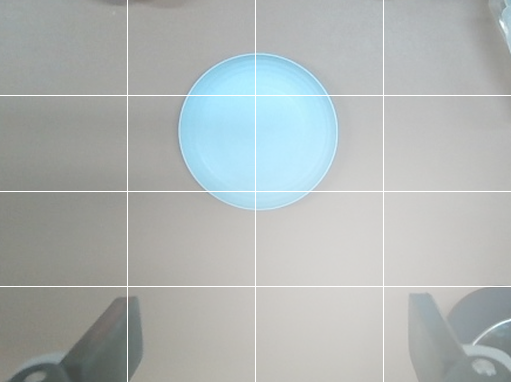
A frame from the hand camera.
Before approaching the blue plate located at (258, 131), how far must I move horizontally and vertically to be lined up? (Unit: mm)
47 left and 16 up

